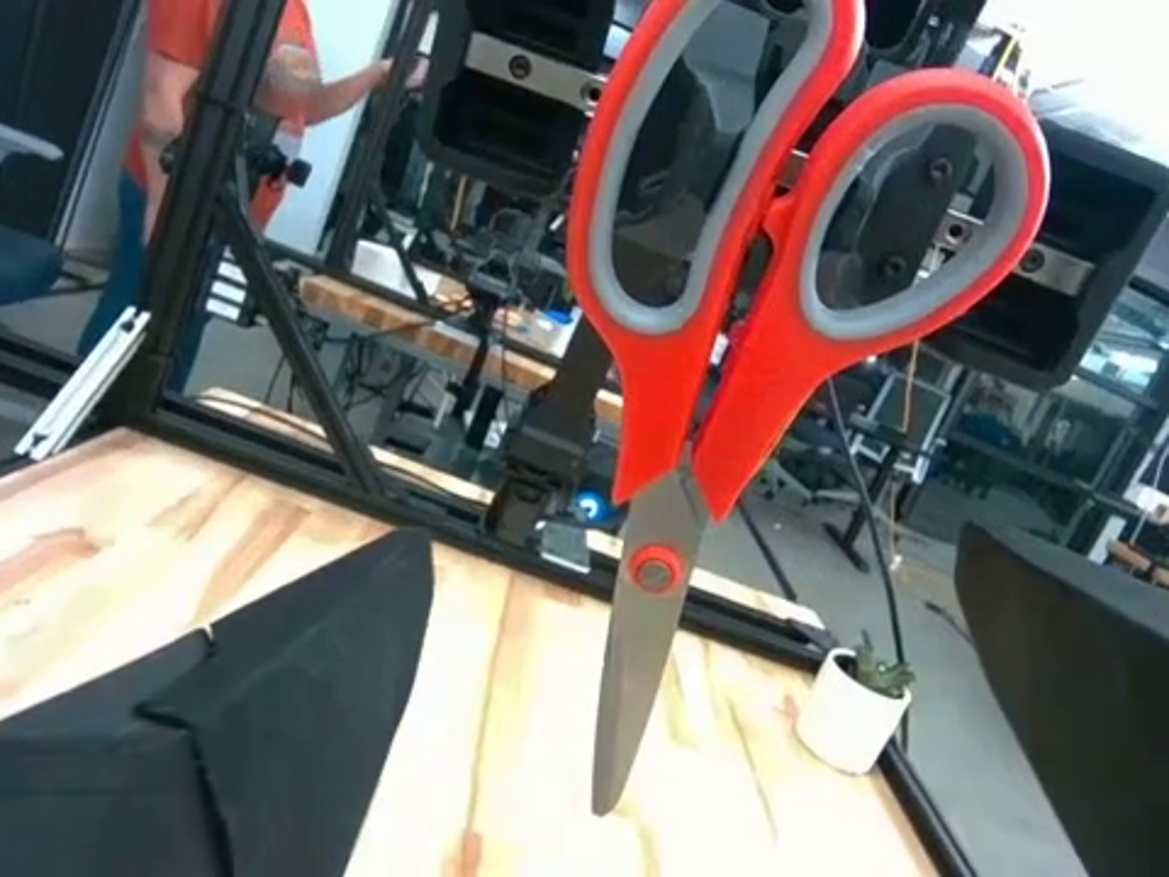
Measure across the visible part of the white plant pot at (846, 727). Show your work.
Physical size ≈ 7.2 cm
Edge pixels: (813, 690), (889, 738)
Apparent size = √((889 - 813)² + (738 - 690)²) = 90 px
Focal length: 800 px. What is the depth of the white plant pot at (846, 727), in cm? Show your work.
Depth = focal length · physical size / apparent size = 800 · 7.2 / 90 = 64.0 cm
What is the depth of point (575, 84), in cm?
19.8
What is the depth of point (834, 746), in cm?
66.4
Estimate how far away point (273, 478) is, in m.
0.73
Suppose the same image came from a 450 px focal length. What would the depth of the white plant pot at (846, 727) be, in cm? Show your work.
Depth = focal length · physical size / apparent size = 450 · 7.2 / 90 = 36.0 cm
